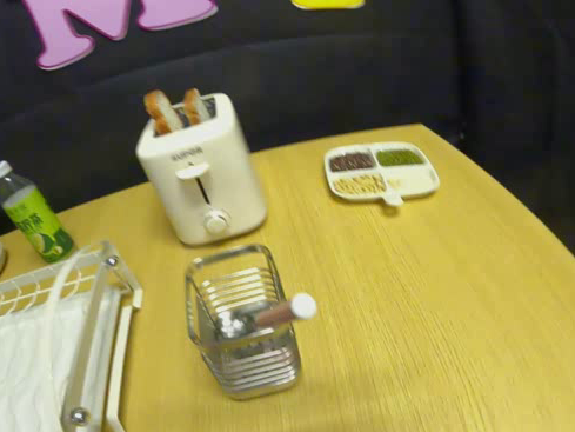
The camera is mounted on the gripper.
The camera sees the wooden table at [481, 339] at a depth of 290 millimetres.
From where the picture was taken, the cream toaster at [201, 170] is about 404 millimetres away.
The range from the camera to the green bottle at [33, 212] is 463 millimetres.
